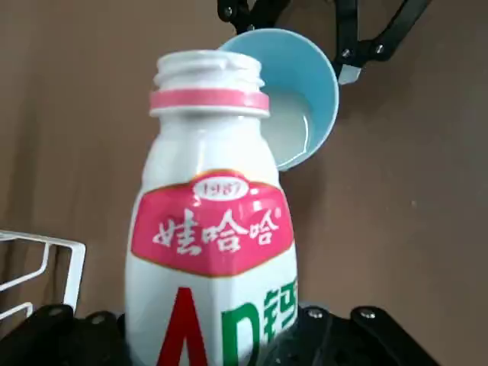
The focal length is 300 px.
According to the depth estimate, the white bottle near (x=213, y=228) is eight centimetres from the camera.
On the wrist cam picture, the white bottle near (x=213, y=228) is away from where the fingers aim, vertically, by five centimetres up.
